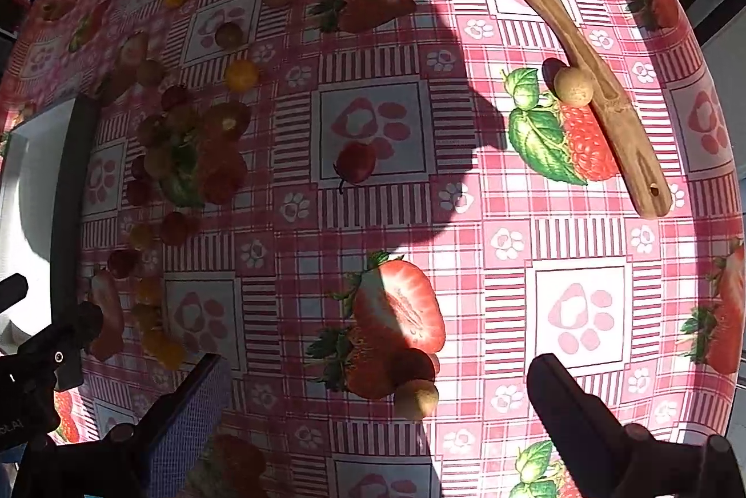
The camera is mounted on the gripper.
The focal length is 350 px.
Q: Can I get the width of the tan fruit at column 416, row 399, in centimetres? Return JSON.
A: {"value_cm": 2.4}
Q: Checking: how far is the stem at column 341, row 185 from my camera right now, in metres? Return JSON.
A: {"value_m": 0.208}
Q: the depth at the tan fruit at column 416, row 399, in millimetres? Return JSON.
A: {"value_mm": 179}
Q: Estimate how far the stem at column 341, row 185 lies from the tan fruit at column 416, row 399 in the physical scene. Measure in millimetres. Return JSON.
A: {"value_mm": 130}
